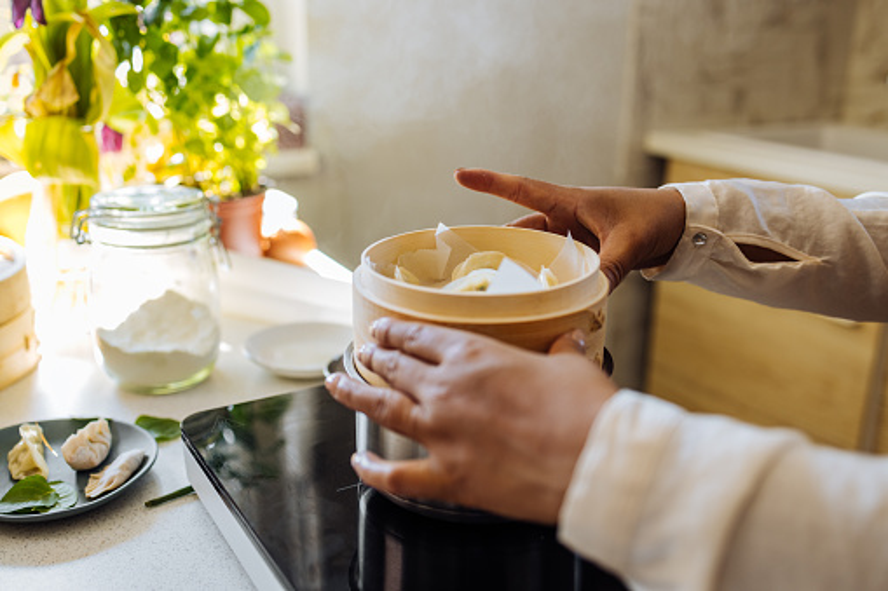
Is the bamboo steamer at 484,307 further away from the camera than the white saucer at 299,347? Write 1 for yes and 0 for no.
0
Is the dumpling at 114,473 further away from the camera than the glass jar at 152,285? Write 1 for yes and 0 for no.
0
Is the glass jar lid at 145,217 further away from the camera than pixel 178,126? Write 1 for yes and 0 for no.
0
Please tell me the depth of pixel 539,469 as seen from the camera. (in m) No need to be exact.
The depth is 0.84 m.
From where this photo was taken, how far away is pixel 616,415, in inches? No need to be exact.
Around 32 in.
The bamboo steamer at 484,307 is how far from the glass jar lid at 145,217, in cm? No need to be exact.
Around 45 cm, point to point.
